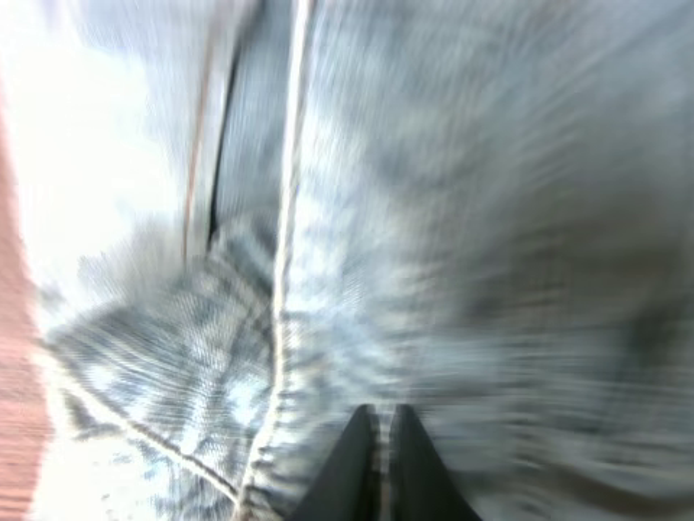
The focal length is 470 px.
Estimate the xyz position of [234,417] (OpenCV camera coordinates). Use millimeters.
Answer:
(-37, 53, 162)

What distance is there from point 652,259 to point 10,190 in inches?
8.07

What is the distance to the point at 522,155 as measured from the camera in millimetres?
148

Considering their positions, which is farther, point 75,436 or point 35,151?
point 75,436

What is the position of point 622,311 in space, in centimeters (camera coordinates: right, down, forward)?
(10.2, 1.9, 16.5)

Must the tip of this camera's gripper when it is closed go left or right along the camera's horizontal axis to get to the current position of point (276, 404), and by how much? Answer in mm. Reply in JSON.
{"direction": "left", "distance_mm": 31}

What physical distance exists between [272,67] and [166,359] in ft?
0.314

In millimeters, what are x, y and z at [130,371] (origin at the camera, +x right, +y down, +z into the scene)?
(-68, 35, 156)

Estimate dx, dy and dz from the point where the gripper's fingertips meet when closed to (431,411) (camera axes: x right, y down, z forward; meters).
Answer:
(0.023, 0.020, 0.072)

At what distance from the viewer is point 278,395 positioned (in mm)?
160

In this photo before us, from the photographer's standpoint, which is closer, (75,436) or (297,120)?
(297,120)

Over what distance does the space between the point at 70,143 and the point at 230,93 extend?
0.150 feet

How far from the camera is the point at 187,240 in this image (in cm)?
14.6

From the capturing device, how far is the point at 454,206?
0.496 ft

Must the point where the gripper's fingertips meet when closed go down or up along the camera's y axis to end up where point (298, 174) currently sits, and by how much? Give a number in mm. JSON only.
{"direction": "up", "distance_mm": 60}

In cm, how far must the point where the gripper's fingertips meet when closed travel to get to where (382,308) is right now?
6.5

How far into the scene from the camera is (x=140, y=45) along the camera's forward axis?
0.129m

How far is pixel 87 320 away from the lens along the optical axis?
5.91 inches

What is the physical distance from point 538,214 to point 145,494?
166 mm

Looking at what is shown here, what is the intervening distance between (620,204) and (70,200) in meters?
0.173

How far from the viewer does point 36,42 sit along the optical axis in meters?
0.127

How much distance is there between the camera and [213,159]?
0.139 meters

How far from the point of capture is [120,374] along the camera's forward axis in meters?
0.156

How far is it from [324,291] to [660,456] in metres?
0.149

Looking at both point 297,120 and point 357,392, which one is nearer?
point 297,120
